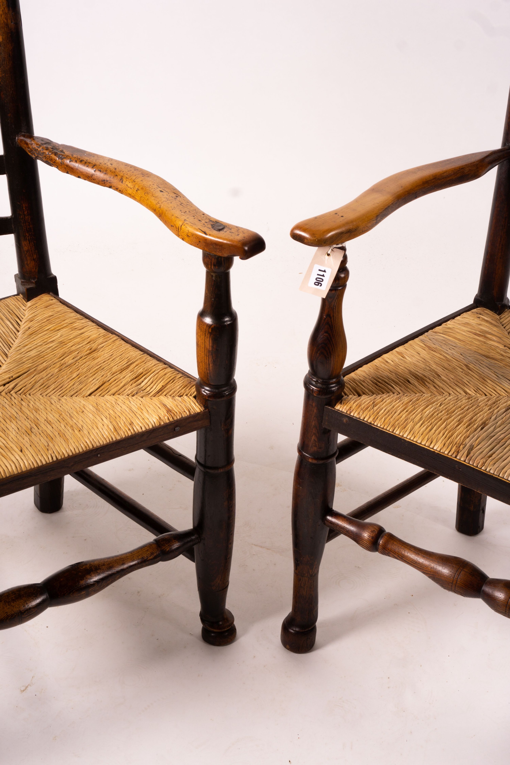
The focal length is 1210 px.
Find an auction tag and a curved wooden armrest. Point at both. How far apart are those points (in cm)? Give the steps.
Auction tag: pixel (322, 270), depth: about 185.3 cm
Curved wooden armrest: pixel (148, 196), depth: about 189.3 cm
Gap in the image plane: about 29.5 cm
Depth gap = 189.3 - 185.3 = 4.0 cm
Total distance = sqrt(gap in the image plane^2 + depth gap^2) = sqrt(29.5^2 + 4.0^2) = 29.8 cm
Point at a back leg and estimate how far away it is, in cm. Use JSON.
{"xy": [470, 511], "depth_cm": 243.5}
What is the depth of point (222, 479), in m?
2.02
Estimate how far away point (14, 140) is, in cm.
219.4
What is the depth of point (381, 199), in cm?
186.8
